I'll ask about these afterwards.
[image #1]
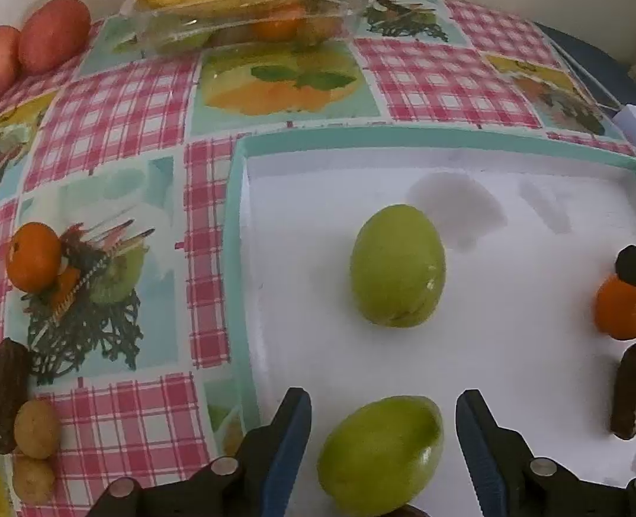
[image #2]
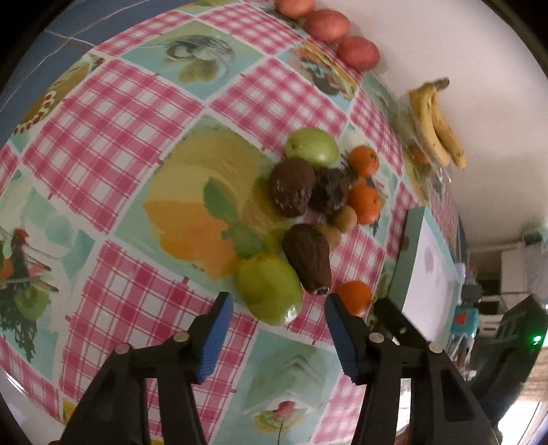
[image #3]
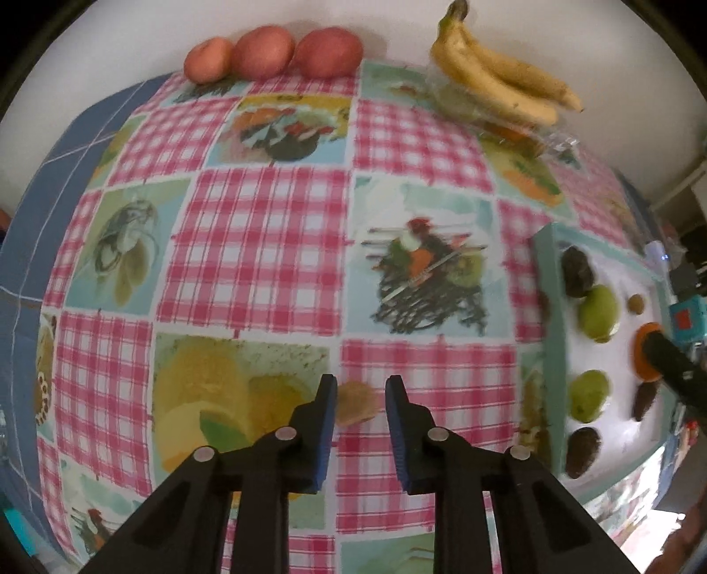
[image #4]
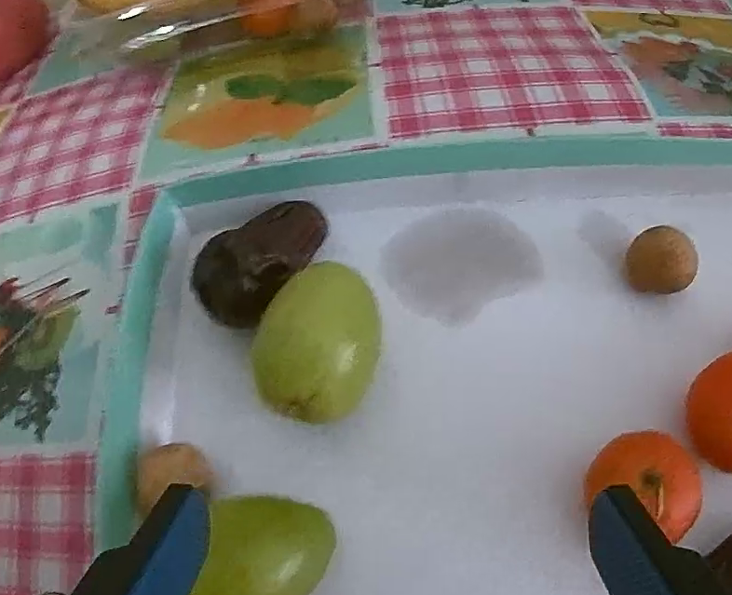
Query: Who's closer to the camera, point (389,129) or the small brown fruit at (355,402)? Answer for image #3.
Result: small brown fruit at (355,402)
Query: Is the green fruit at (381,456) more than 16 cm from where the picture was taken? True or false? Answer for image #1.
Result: false
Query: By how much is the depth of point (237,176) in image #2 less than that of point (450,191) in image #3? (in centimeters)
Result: 4.2
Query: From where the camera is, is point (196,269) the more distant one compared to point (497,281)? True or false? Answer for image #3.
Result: false
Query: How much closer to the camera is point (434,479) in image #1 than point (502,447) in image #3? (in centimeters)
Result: 2.3
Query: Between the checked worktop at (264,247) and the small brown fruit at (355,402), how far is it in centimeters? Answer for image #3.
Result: 11.1
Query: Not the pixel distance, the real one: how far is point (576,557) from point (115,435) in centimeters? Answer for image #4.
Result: 15.0
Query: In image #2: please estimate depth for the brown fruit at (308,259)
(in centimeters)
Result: 13.5
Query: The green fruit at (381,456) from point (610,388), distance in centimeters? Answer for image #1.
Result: 15.3
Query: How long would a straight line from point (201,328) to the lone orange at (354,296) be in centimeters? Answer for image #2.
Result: 13.5
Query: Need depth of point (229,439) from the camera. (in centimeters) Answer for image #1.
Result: 13.5
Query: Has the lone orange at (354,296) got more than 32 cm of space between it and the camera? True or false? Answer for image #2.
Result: false
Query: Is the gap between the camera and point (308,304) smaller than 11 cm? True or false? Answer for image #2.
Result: false
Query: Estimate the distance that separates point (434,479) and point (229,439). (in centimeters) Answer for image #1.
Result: 8.9
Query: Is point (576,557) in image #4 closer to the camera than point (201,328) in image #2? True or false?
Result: false
